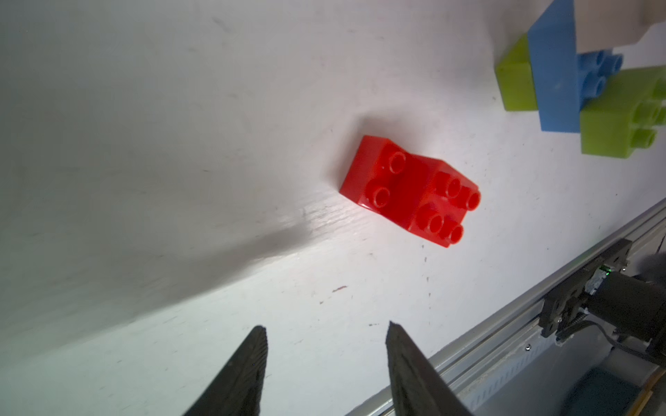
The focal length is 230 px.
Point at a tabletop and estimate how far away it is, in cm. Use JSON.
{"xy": [180, 144], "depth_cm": 8.8}
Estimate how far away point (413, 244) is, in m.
0.159
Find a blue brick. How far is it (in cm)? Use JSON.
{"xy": [555, 72], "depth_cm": 12.0}
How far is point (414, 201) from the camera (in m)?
0.103
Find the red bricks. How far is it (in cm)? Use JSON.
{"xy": [407, 190], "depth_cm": 10.7}
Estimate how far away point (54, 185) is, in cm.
7.7
